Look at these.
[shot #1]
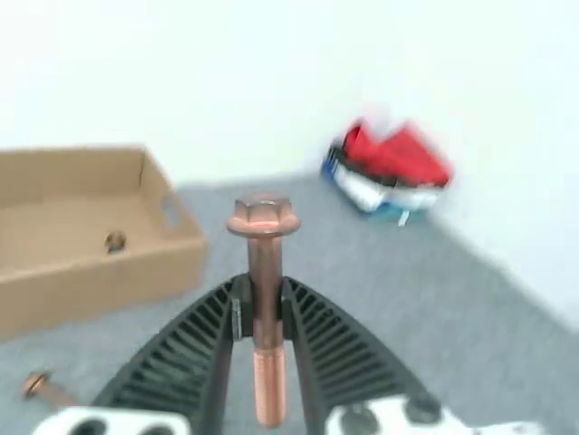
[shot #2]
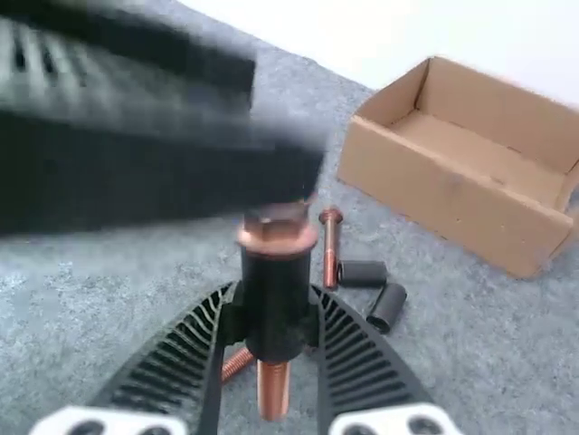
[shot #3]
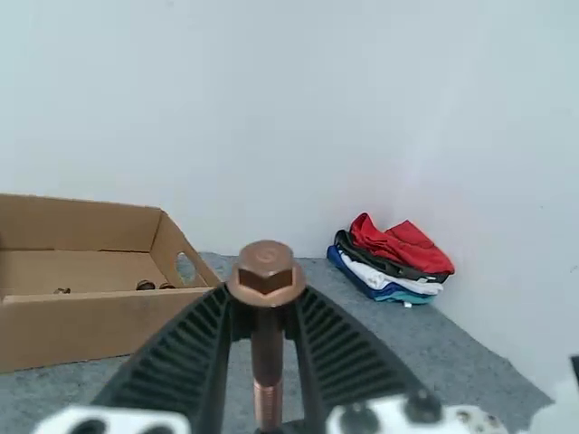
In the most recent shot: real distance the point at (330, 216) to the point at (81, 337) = 49 cm
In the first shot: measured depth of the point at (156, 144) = 54 cm
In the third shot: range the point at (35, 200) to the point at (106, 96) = 14 cm
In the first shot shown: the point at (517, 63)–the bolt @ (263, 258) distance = 64 cm
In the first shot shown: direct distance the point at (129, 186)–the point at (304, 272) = 25 cm
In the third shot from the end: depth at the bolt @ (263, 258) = 11 cm
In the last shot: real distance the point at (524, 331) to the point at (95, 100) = 68 cm
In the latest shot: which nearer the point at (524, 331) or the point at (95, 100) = The point at (95, 100)
